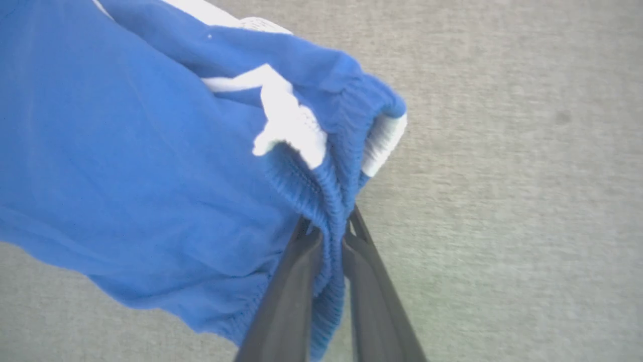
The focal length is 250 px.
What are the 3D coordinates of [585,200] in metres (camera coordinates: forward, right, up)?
(0.107, 0.118, -0.009)

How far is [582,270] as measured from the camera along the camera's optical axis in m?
0.105

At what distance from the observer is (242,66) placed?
0.114 meters

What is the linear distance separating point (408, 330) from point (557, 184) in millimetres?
107

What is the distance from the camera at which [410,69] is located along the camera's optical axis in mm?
122

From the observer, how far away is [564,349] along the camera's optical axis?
4.09 inches

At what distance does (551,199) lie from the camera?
108 mm

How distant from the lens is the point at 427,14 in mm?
125

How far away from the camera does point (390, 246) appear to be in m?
0.115

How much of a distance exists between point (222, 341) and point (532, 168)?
0.551 feet

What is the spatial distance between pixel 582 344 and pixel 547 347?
0.62 inches

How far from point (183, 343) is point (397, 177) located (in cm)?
13.7

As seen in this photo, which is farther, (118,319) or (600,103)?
(118,319)

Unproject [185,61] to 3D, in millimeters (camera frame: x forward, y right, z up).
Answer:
(121, -67, 59)

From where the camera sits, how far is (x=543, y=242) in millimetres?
108

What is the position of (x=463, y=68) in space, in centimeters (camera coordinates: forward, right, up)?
(11.9, 6.8, 5.4)

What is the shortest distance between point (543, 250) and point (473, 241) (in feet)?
0.099

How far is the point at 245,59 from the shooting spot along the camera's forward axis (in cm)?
11.3

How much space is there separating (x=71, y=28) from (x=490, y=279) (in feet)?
0.779
